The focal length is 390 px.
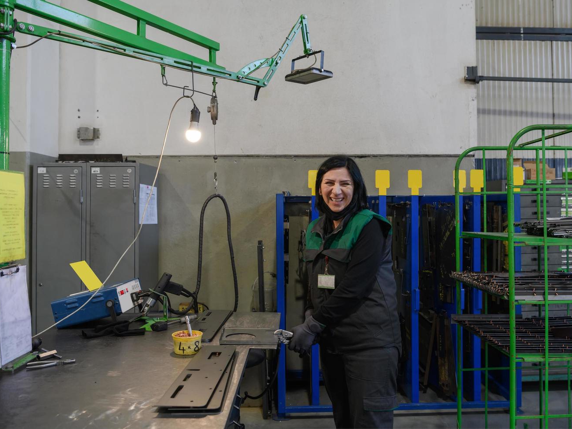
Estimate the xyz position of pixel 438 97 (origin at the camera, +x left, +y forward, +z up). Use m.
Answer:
(-1.41, 3.60, 1.08)

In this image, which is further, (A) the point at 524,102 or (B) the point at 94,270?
(A) the point at 524,102

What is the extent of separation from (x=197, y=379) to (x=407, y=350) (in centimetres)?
210

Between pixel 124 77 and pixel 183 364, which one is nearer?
pixel 183 364

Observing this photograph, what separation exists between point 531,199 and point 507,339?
1.67 m

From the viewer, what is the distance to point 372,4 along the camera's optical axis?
358 centimetres

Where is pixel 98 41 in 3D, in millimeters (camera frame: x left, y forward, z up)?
(795, 1665, 735)

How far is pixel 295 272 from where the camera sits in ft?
11.1

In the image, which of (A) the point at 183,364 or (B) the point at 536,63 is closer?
(A) the point at 183,364

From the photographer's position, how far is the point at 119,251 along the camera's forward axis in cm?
308

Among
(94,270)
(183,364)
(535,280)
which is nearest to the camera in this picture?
(183,364)

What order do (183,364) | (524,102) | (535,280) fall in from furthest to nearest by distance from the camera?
(524,102)
(535,280)
(183,364)

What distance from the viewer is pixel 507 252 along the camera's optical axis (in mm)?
2943

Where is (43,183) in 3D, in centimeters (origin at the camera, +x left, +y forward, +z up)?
(188, 305, 24)

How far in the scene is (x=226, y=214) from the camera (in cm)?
323

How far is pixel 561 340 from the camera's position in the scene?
1.96m

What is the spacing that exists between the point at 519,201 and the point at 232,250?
2198 millimetres

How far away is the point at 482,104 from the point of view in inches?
164

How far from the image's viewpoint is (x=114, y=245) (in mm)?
3078

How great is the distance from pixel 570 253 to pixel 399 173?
1511 millimetres

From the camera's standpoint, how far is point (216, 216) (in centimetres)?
354

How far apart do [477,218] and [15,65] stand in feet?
12.3

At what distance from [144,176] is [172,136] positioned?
53cm
